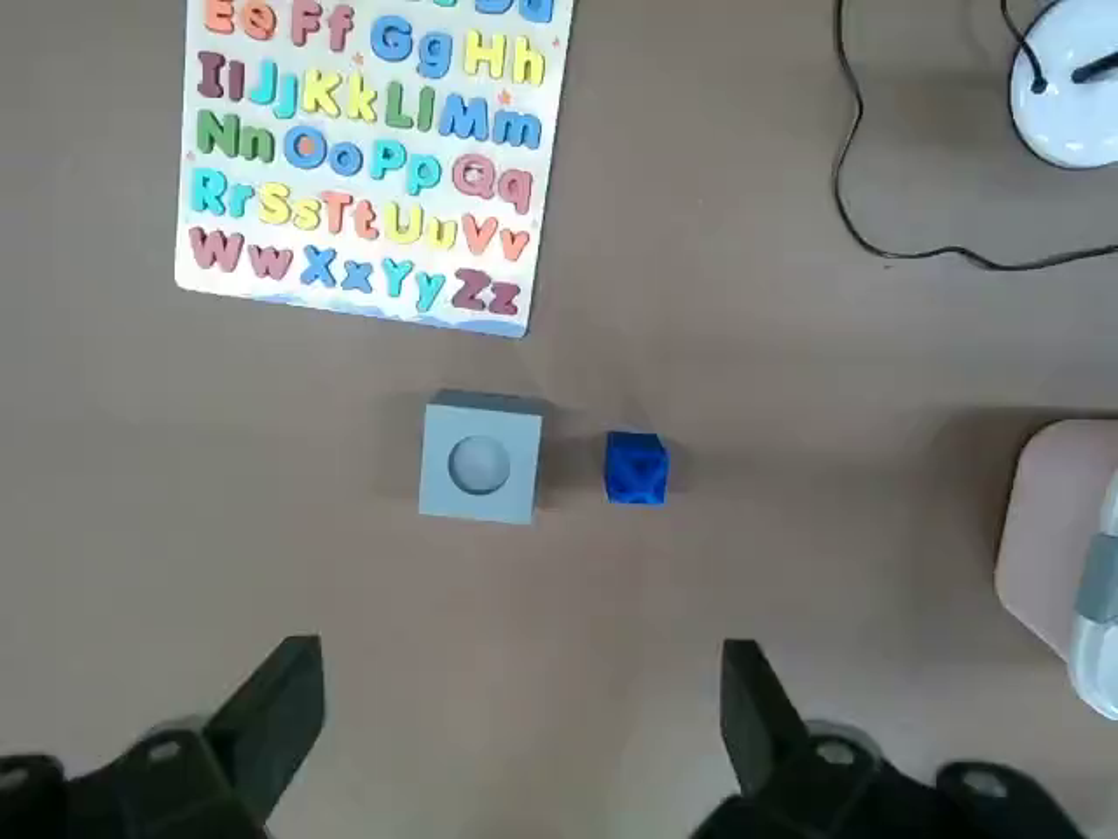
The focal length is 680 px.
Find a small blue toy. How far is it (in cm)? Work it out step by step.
Position in the image: (638, 462)
Opposite edges: (605, 466), (667, 471)
Size in pixels = √((667 − 605)² + (471 − 466)²) = 62 px
Actual size ≈ 5.1 cm
Distance = focal length × actual size / size in pixels = 680 × 5.1 / 62 = 55.9 cm
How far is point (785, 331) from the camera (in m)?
0.595
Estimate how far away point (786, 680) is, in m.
0.668
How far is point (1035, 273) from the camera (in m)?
0.590
